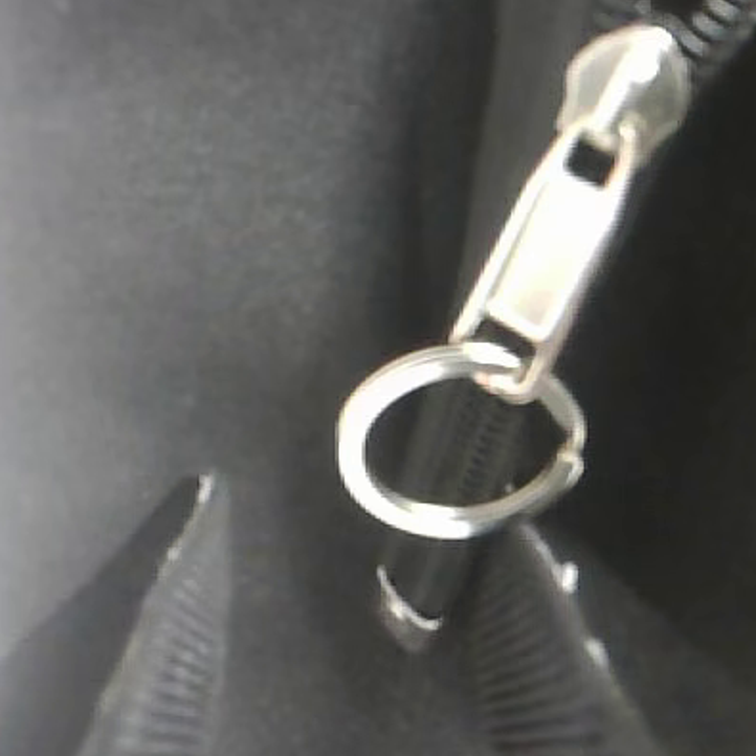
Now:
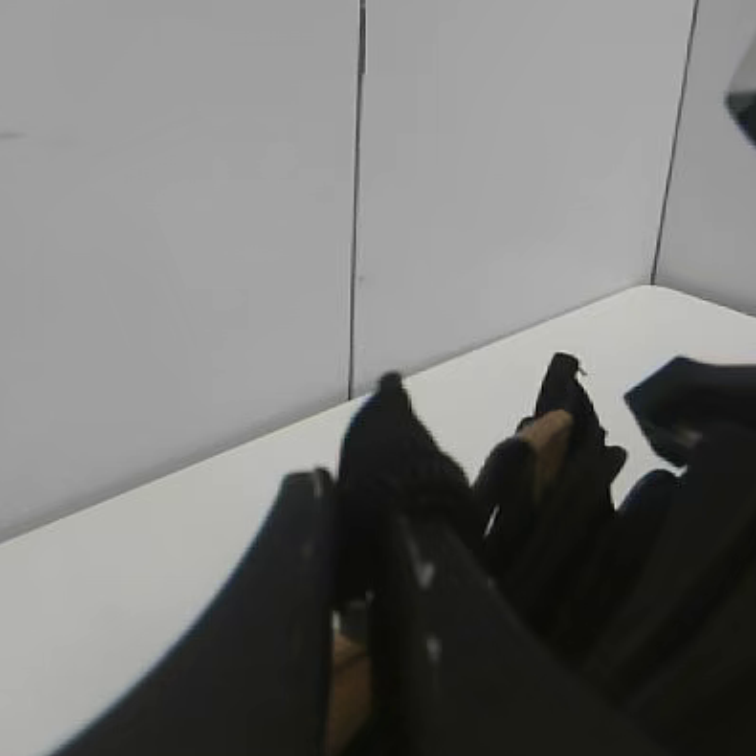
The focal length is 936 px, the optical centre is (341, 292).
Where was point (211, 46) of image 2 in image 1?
out of view
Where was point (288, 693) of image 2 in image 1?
on the gripper
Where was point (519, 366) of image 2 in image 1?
out of view
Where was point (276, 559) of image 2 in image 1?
on the gripper
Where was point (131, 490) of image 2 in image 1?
out of view
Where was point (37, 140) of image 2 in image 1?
out of view
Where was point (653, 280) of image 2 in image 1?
out of view
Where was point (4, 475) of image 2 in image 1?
out of view
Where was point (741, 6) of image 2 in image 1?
out of view
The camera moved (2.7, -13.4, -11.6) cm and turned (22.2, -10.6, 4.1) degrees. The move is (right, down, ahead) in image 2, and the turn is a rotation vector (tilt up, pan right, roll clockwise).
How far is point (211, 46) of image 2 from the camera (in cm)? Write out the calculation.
Same point in image 1: out of view, so can't triangulate
Depth ≈ 53.2 cm
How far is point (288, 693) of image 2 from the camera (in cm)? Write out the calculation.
Same point in image 1: it moves with the camera, so can't triangulate
Depth ≈ 7.1 cm
